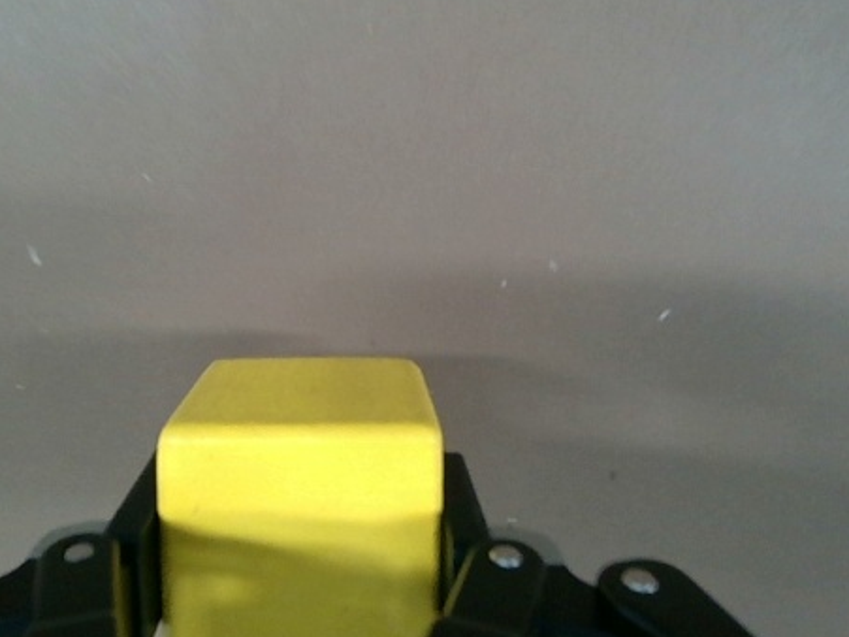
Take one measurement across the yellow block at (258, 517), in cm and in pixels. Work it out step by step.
Physical size ≈ 5.0 cm
Edge pixels: (160, 517), (439, 517)
Size in the image = 439 - 160 = 279 px
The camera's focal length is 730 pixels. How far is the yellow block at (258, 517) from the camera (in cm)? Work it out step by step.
Depth = focal length * physical size / size in the image = 730 * 5.0 / 279 = 13.1 cm
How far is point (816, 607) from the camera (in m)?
0.227
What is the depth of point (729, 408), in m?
0.220
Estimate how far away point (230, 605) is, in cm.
13.2
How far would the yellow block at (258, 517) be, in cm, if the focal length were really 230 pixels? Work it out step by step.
Depth = focal length * physical size / size in the image = 230 * 5.0 / 279 = 4.1 cm
